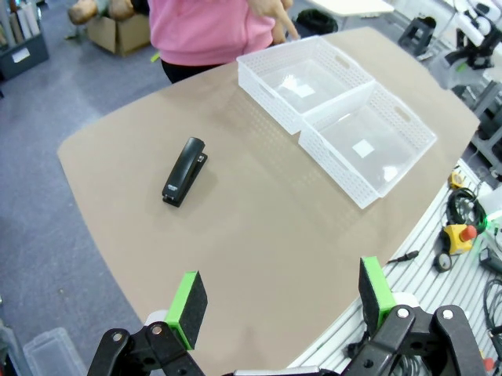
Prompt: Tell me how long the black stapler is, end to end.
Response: Looks like 4.7 inches.

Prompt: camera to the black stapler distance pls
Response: I'd say 18.4 inches.

